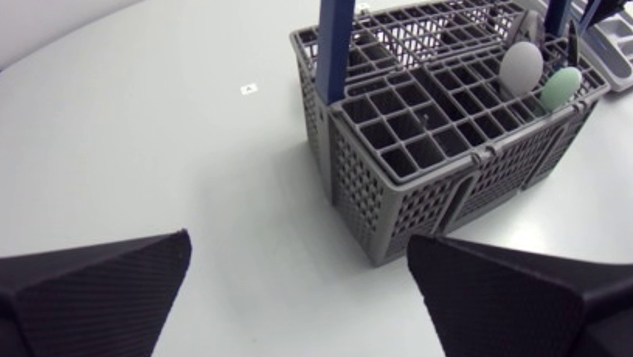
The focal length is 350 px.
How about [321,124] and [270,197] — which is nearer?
[321,124]

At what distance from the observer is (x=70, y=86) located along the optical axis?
0.423 meters

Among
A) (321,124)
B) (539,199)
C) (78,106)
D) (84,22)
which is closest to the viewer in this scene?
(321,124)

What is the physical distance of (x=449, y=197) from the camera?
0.207m

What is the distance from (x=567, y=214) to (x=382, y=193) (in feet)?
0.723

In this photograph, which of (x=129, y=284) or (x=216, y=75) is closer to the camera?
(x=129, y=284)

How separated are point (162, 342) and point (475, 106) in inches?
10.86

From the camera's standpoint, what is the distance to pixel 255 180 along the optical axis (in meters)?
0.314

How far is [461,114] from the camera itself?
18.9 centimetres

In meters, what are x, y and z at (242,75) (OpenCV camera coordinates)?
(-0.087, -0.122, 0.398)

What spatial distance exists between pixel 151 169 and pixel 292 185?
146 mm

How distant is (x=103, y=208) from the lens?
11.89 inches

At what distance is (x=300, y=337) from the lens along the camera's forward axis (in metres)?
0.236

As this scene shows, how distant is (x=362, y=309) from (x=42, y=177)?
1.247 ft

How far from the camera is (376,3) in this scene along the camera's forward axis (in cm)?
48.2

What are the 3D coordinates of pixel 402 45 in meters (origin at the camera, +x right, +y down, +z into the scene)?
(0.060, -0.090, 0.223)

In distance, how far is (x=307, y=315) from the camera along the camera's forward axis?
24.5 centimetres

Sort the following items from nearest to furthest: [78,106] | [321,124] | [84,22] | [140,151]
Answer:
[321,124] → [140,151] → [78,106] → [84,22]

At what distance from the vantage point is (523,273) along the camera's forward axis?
0.185ft

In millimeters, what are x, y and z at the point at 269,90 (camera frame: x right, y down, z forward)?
(-52, -97, 379)

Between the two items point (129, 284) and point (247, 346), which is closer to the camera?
point (129, 284)

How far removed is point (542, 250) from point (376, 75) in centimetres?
21.0

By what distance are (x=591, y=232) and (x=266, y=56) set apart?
41.7cm
